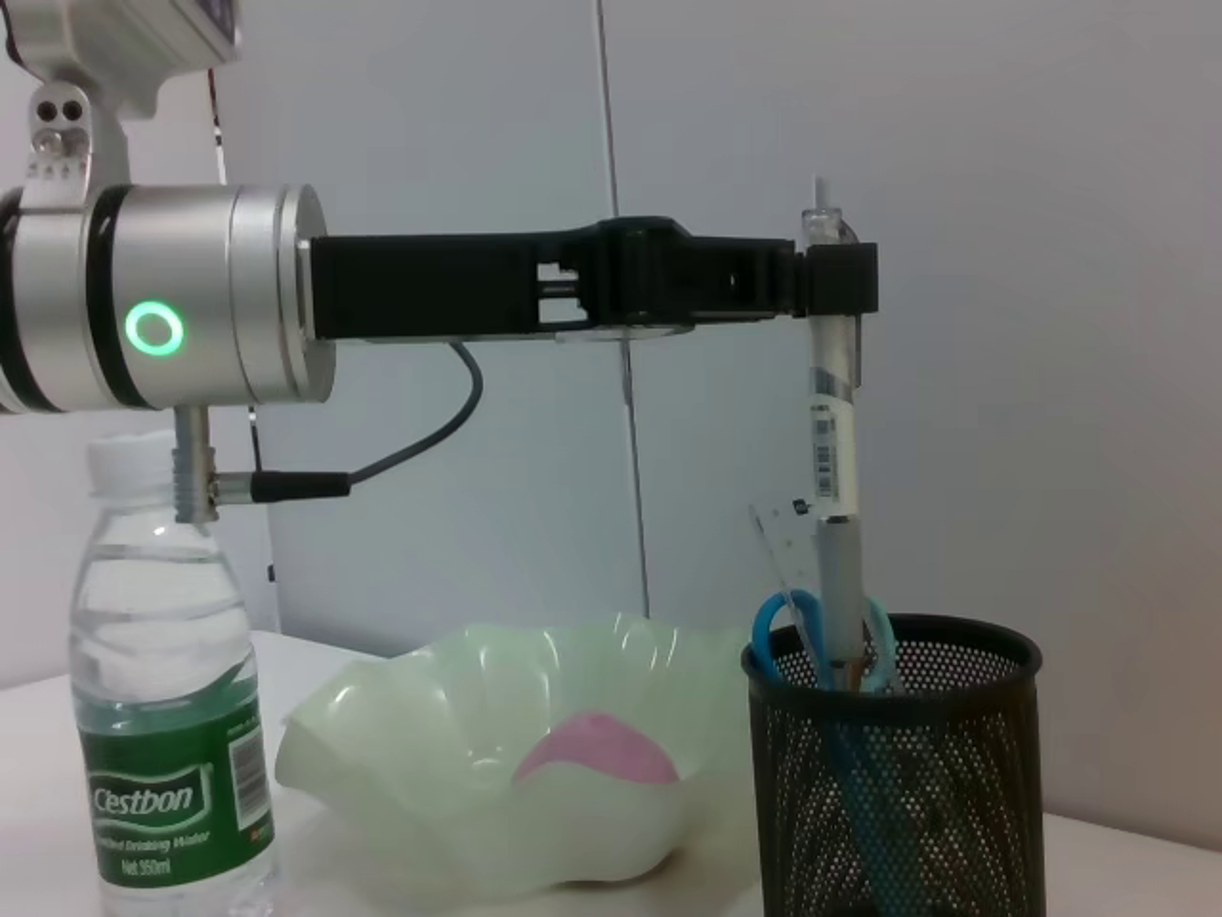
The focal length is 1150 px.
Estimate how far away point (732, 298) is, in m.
0.296
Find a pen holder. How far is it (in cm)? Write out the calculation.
Pixel: (898, 801)
Edges: (754, 769), (1039, 765)
Apparent size = √((1039 − 754)² + (769 − 765)²) = 285 px
True size ≈ 7.6 cm
Depth = focal length × true size ÷ apparent size = 1150 × 7.6 ÷ 285 = 30.7 cm
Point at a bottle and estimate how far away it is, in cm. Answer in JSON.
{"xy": [163, 658], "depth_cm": 38.5}
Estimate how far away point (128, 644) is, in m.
0.383
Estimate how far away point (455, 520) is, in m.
0.709
